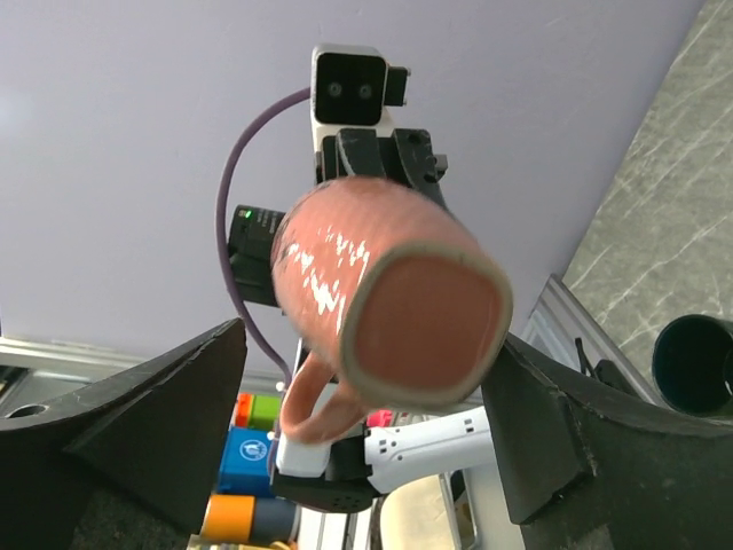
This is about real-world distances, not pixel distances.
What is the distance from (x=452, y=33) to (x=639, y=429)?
60.5 cm

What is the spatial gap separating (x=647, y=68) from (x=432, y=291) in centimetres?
67.0

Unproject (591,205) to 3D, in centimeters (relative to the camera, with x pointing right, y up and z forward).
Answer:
(33.5, 10.4, 69.5)

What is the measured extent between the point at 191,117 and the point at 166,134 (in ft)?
0.14

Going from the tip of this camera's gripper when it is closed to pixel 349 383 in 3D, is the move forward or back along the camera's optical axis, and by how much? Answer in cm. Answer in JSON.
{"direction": "back", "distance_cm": 4.2}

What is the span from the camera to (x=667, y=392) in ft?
1.35

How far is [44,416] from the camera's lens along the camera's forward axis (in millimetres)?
67

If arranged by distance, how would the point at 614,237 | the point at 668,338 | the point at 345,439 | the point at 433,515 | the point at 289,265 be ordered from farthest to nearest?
the point at 433,515 → the point at 614,237 → the point at 345,439 → the point at 668,338 → the point at 289,265

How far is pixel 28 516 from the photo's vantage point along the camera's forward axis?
0.06 m

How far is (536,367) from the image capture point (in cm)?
9.9

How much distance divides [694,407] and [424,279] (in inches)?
16.42

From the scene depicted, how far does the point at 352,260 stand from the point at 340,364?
25 millimetres

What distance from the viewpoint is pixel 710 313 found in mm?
469

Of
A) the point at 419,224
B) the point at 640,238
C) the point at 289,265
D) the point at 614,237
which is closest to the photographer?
the point at 419,224

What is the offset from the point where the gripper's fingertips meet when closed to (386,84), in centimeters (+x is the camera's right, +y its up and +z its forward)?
(1.2, 13.1, 11.9)

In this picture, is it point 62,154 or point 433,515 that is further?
point 433,515

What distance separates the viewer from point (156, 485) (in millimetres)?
88

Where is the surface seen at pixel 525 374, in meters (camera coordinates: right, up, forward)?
(0.033, -0.022, 0.098)

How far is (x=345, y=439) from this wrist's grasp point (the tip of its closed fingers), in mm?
429

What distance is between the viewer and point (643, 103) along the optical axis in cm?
61.7

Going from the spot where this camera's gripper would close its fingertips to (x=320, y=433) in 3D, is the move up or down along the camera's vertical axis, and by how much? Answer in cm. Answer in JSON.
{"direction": "down", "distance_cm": 3.3}

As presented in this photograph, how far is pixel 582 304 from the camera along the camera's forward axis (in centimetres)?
67.8

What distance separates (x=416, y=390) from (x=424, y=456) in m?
0.44

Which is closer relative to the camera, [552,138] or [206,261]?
[552,138]

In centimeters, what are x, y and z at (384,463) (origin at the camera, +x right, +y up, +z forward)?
(1.0, -21.7, 51.0)

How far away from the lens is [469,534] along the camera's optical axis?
0.88 metres

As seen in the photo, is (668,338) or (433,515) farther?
(433,515)
